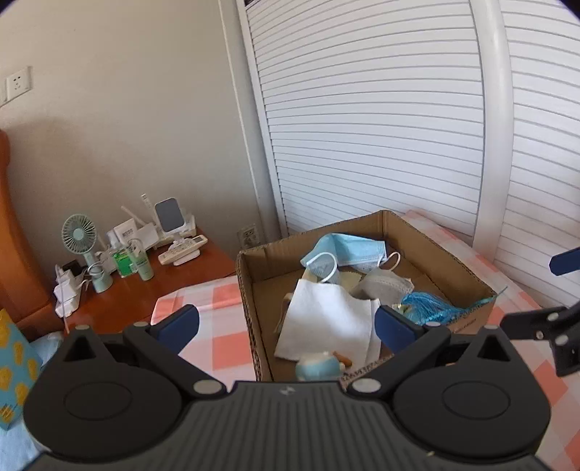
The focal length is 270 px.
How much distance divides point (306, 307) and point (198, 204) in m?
0.721

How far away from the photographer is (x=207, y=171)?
887mm

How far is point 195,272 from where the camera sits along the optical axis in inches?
23.83

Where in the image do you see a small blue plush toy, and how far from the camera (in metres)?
[319,366], 0.225 metres

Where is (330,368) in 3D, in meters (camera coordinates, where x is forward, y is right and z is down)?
(0.224, 0.040, 0.113)

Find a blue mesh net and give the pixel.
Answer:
(431, 308)

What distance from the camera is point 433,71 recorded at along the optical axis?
35.8 cm

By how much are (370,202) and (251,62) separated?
61.7cm

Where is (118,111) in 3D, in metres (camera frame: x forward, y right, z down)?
(0.638, -0.515, -0.406)

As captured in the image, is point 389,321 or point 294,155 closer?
point 389,321

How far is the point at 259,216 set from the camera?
1.071 m

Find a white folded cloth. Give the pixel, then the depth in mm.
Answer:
(326, 322), 292 mm

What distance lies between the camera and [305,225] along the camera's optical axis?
96.4 centimetres

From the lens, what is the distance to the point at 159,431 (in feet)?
0.135

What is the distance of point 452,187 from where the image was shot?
444mm

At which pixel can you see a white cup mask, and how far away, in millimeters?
[386,284], 307 millimeters

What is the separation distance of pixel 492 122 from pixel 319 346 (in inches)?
16.03

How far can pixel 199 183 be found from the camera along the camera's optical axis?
88.5 cm

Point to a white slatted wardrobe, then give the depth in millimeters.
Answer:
(381, 127), 523 millimeters

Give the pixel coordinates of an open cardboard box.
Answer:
(250, 290)

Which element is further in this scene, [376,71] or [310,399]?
[376,71]

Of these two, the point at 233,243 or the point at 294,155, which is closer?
the point at 294,155

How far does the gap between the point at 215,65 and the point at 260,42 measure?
0.177m
